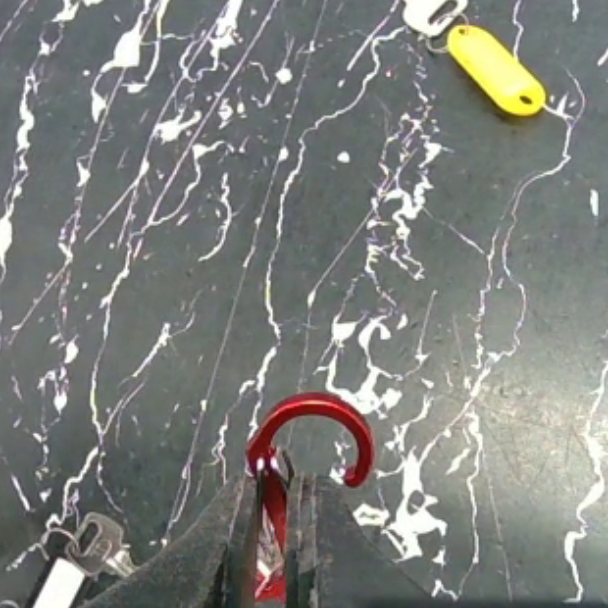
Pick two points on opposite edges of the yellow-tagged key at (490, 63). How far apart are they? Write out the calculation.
True size ≈ 4.8 cm
Endpoints: (456, 28), (536, 112)
Apparent size = √((536 - 456)² + (112 - 28)²) = 116 px
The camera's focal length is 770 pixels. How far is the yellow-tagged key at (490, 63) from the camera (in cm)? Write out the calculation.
Distance = focal length · true size / apparent size = 770 · 4.8 / 116 = 31.9 cm
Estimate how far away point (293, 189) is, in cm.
32.6
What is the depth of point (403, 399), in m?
0.303
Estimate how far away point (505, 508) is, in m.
0.287
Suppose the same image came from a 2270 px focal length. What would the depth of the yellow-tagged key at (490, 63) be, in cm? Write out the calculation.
Distance = focal length · true size / apparent size = 2270 · 4.8 / 116 = 93.9 cm
